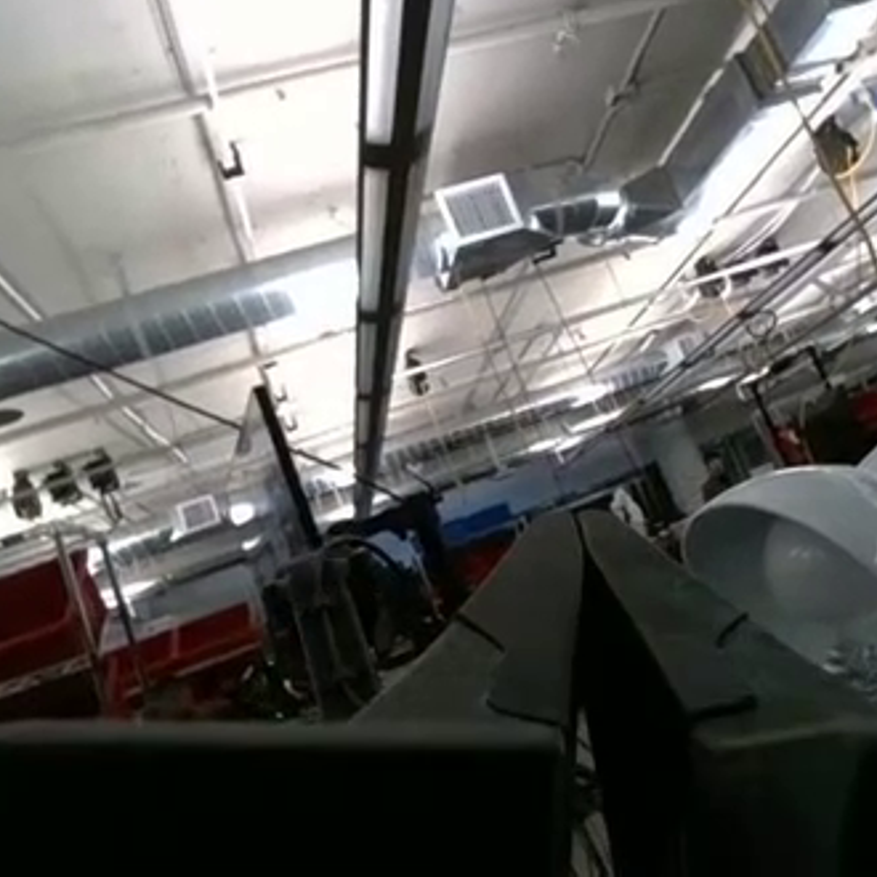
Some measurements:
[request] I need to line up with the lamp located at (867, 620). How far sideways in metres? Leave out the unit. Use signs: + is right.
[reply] 0.165
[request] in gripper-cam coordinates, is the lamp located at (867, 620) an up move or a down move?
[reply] down
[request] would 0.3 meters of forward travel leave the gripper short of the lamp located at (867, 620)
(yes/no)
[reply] No.
